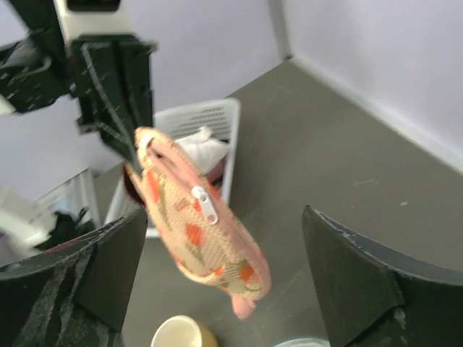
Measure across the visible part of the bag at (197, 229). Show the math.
Real span ≈ 15.5 cm
Endpoints: (138, 154), (253, 301)
Span in pixels = √((253 - 138)² + (301 - 154)²) = 187 px
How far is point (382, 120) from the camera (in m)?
0.645
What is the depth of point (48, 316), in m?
0.069
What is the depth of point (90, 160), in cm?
87.4
